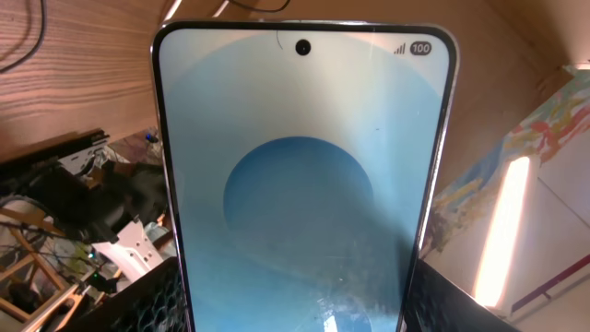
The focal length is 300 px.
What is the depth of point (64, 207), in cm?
44.0
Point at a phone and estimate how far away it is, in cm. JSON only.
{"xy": [304, 104], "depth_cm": 7.3}
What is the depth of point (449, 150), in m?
0.887
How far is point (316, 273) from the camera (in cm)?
8.9
